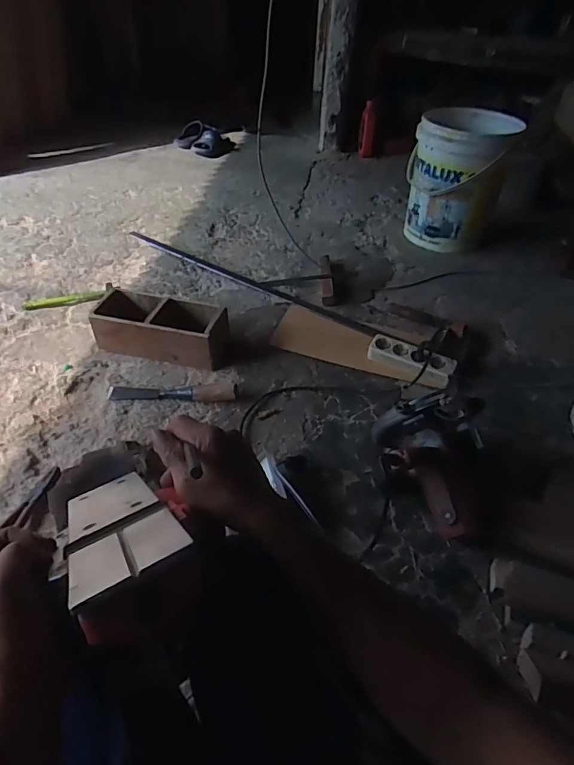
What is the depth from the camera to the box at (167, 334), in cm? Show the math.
Edges: (89, 314), (229, 341)
Real size across the view ≈ 34.6 cm
Size in the image = √((229 − 89)² + (341 − 314)²) = 143 px
Focal length ≈ 460 px
Depth = focal length × real size ÷ size in the image = 460 × 34.6 ÷ 143 = 111.3 cm
